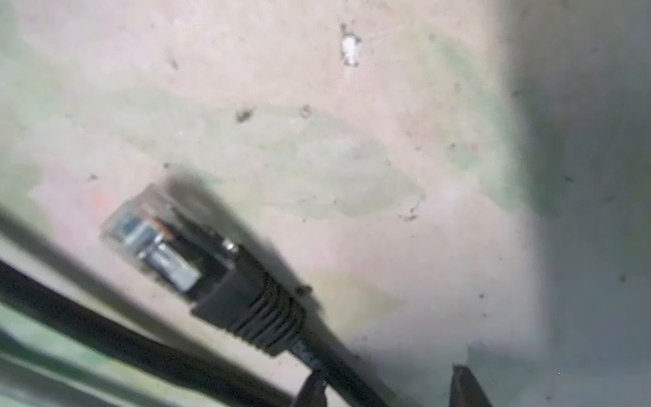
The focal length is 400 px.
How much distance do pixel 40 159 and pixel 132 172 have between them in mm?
17

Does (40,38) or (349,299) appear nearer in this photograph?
(40,38)

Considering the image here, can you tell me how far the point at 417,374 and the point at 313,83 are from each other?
76 mm

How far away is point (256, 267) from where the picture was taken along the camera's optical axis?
9.0 cm

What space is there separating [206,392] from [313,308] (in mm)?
33

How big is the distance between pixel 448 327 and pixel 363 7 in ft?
0.239

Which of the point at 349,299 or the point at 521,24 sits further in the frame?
the point at 349,299

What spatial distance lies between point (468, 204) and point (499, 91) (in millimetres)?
24

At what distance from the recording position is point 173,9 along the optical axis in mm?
71

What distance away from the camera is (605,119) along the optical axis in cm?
7.1

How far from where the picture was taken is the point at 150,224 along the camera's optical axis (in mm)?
80

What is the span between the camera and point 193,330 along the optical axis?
0.350 feet

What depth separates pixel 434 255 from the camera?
3.55 inches

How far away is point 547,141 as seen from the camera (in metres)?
0.075

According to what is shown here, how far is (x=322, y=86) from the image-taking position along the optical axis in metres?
0.074

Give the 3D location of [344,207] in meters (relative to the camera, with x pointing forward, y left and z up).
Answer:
(0.087, -0.005, -0.001)

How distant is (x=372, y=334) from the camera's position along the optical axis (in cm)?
10.3

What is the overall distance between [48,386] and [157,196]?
0.058m

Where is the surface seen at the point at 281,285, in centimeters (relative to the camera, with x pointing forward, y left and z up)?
(9.6, 0.9, -1.7)

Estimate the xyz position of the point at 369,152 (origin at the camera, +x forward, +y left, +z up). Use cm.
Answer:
(8.0, -0.9, 1.0)
